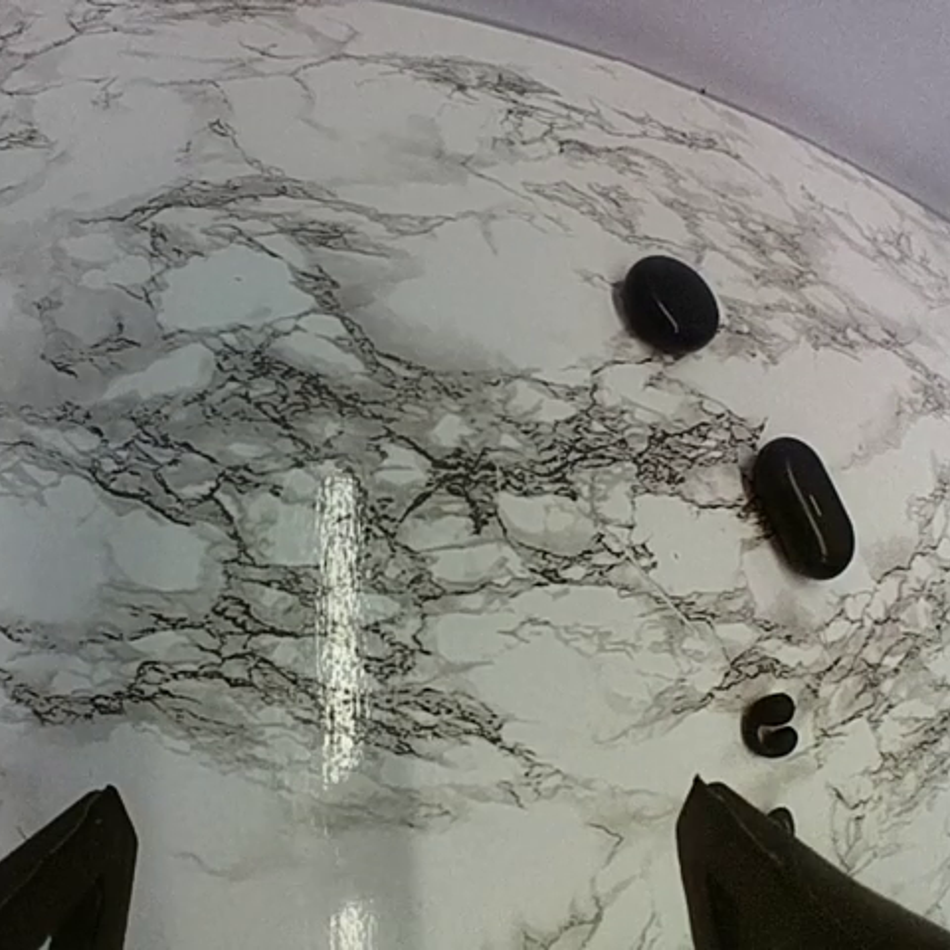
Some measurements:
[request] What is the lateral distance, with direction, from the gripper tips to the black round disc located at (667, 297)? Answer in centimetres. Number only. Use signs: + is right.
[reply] +11.7
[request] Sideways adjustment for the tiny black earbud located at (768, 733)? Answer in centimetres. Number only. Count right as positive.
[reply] +14.5
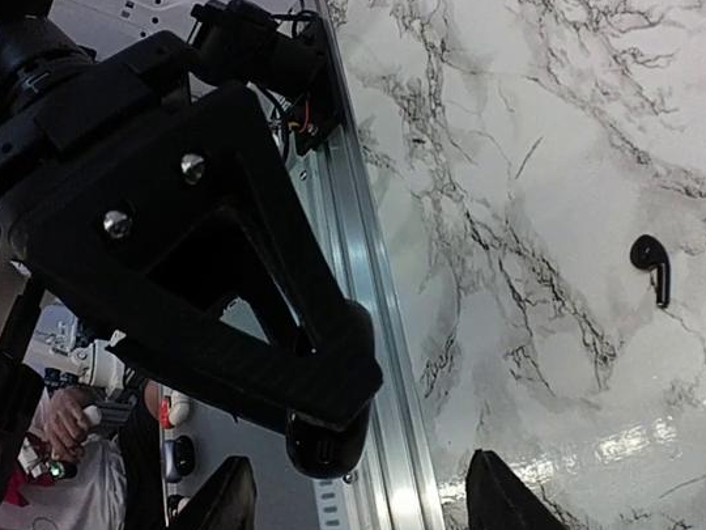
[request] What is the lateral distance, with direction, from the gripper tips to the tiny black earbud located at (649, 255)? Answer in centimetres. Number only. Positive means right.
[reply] +12.7
